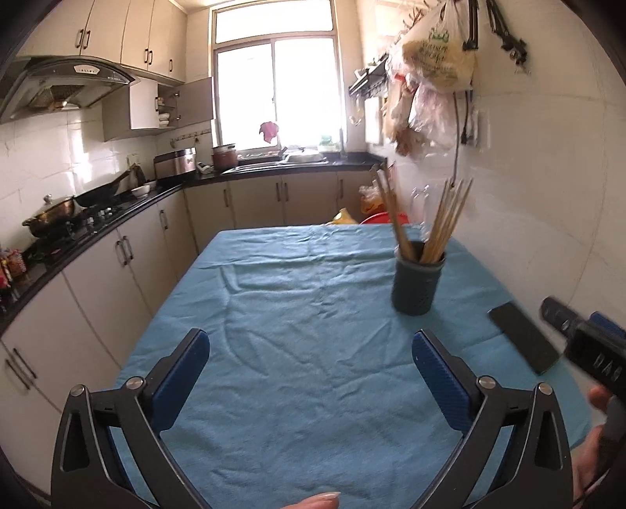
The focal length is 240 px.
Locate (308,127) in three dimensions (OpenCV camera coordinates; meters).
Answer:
(-0.028, -1.176, 1.885)

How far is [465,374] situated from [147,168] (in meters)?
2.410

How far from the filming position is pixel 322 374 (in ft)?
0.905

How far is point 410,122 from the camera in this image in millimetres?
710

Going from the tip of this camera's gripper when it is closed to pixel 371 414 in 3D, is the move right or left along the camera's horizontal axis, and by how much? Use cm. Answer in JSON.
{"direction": "right", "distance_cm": 6.7}

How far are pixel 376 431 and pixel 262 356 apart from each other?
0.178 metres

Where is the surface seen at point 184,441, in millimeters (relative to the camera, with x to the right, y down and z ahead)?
(-139, 199, 180)

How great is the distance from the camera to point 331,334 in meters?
0.338

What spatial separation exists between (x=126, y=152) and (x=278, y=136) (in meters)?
1.337

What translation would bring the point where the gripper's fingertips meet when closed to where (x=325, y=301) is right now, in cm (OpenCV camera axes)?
(2.5, 3.4, 27.3)

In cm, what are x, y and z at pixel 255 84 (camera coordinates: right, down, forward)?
(-49.8, -157.7, 169.2)

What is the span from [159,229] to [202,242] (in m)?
0.498

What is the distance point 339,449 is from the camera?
18.5cm

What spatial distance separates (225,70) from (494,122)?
221.3 centimetres

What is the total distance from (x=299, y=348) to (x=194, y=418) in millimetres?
171

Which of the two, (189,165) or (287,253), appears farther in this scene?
(189,165)

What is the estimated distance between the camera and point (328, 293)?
0.423 metres

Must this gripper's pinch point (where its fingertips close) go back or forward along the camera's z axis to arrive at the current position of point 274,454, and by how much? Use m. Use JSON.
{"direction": "forward", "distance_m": 0.051}

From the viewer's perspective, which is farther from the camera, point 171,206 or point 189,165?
point 189,165

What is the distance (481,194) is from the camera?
58.4 cm

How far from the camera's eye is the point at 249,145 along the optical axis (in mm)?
1964

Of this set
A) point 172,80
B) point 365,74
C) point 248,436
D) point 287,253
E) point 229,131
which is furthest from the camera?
point 229,131

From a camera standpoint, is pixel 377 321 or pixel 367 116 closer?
pixel 377 321

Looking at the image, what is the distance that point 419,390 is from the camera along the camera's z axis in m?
0.239

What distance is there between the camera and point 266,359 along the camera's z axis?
0.299 m

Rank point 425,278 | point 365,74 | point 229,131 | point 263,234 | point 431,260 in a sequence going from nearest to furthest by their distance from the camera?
1. point 425,278
2. point 431,260
3. point 263,234
4. point 365,74
5. point 229,131

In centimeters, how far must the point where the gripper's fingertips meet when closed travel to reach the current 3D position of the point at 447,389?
8.0
